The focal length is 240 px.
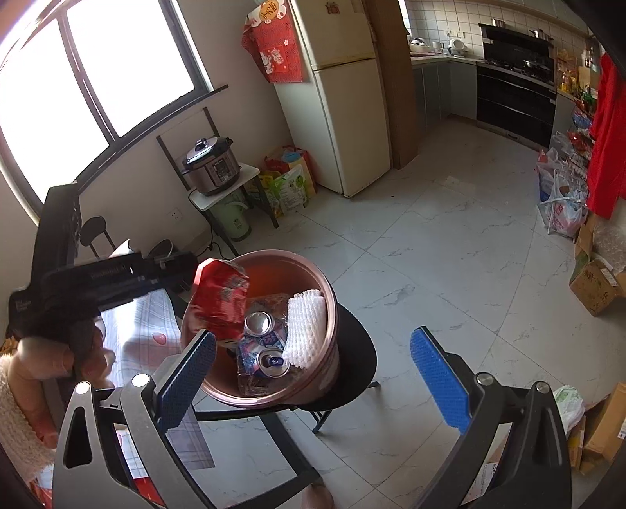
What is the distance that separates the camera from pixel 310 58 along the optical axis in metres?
0.858

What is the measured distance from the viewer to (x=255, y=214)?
1685mm

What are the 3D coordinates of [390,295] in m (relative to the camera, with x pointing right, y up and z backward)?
(0.356, -0.159, -1.049)

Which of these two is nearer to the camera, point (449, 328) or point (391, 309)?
point (449, 328)

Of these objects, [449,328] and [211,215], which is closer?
[449,328]

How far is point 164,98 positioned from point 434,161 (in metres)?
2.009

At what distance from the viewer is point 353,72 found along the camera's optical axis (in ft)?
3.263

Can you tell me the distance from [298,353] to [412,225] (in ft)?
3.810

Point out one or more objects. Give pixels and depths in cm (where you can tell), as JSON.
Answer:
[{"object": "black stool", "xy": [356, 368], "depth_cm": 48.7}, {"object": "can", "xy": [219, 305]}]

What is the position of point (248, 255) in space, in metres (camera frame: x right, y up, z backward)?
(-0.111, 0.008, -0.413)

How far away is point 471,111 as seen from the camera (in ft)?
5.993

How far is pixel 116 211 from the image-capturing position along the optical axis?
1.087 meters

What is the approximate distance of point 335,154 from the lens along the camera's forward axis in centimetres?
129.7

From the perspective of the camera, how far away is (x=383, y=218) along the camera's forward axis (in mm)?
1359

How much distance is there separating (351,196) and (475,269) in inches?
35.69

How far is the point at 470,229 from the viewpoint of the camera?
1147 millimetres

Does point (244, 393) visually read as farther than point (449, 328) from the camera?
No

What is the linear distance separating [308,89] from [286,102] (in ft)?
0.882
